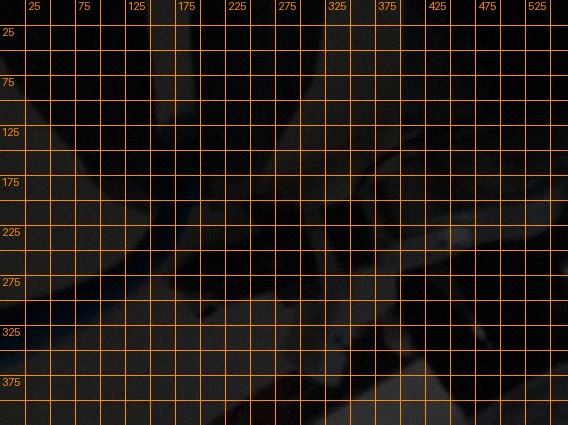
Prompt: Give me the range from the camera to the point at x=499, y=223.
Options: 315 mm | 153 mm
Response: 315 mm

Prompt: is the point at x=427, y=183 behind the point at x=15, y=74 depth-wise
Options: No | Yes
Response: Yes

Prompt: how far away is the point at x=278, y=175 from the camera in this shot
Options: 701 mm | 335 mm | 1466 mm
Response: 335 mm

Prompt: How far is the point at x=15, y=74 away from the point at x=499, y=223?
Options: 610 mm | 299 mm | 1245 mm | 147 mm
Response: 299 mm

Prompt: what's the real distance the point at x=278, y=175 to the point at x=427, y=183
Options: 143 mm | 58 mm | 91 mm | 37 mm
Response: 91 mm

